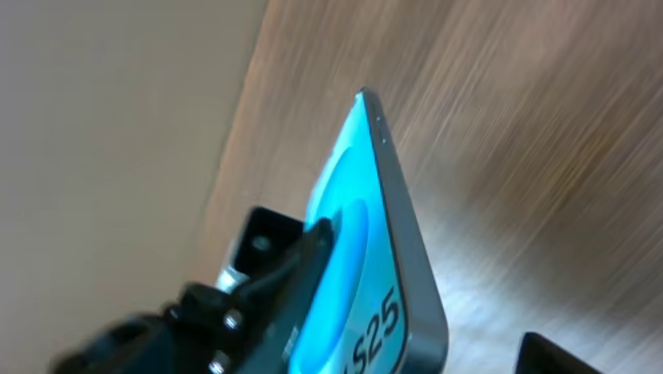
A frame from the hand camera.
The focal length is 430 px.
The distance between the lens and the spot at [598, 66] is 11 inches.
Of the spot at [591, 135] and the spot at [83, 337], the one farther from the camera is the spot at [83, 337].
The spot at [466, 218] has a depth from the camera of 14 inches.
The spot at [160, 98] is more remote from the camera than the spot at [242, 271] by 11 inches.
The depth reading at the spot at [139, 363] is 3 inches.
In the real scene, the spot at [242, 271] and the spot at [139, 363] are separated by 6 inches, point to point.
